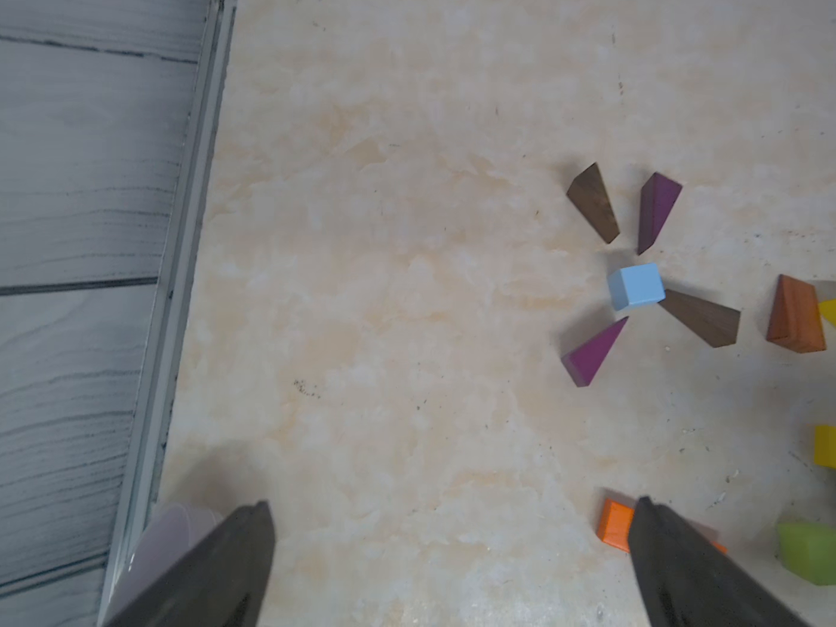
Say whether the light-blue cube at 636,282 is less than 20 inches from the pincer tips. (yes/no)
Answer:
yes
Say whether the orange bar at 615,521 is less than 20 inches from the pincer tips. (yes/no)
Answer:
yes
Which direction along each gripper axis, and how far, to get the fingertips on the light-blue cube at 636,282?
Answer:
right by 6.3 inches, down by 2.1 inches and forward by 9.1 inches
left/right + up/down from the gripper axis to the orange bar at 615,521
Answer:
right by 5.2 inches and down by 7.7 inches
